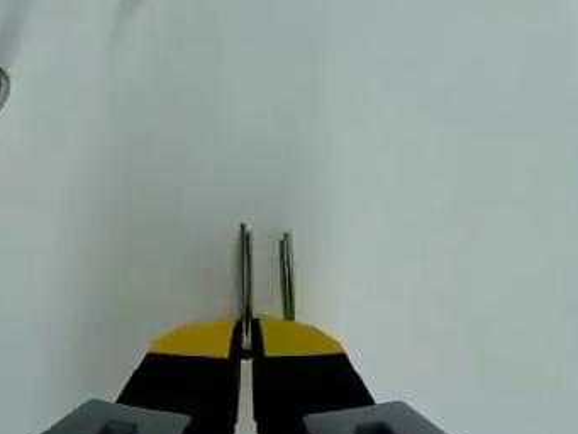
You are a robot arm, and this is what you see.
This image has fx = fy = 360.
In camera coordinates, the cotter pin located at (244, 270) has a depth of 13 cm.
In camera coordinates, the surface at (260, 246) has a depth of 14 cm.
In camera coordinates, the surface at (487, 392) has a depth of 15 cm.
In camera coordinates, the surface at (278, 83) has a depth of 15 cm.
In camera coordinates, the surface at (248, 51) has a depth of 15 cm.
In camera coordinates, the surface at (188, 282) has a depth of 13 cm.
